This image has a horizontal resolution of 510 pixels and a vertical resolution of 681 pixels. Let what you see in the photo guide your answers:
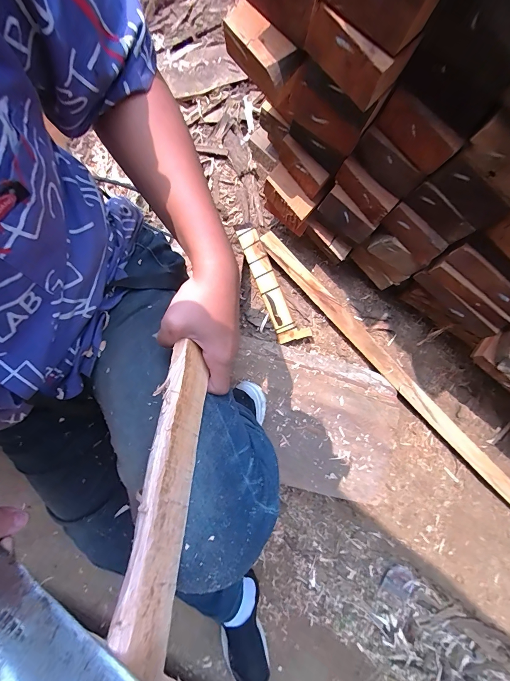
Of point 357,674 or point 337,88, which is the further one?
point 357,674

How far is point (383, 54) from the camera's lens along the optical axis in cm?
37.4

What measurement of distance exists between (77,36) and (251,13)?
40.2 centimetres

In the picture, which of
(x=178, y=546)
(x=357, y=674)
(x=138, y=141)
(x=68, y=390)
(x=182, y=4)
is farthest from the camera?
(x=182, y=4)

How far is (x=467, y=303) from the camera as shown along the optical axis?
65.2 cm

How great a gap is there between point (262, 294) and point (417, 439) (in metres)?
0.596

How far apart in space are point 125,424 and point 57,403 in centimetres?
11.4

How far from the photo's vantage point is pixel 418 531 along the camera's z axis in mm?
863

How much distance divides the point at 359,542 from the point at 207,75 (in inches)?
55.09

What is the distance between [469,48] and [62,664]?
2.165 feet

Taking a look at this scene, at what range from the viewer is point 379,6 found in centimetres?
35.1

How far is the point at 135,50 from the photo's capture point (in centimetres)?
25.9

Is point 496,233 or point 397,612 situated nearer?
point 496,233

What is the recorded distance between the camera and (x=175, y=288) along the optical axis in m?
0.397

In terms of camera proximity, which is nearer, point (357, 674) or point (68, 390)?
point (68, 390)

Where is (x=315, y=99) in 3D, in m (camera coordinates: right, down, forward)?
(0.099, -0.393, 0.513)

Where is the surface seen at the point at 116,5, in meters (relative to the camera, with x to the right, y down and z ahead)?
(-0.108, -0.260, 0.244)

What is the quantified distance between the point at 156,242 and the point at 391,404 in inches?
26.28

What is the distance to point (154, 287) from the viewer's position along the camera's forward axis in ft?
1.262

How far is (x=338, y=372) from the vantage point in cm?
81.3

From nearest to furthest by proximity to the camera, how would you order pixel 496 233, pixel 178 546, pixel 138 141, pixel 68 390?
pixel 178 546, pixel 138 141, pixel 68 390, pixel 496 233

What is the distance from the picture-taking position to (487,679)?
34.02 inches

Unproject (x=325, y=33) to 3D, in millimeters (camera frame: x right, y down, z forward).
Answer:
(90, -390, 398)
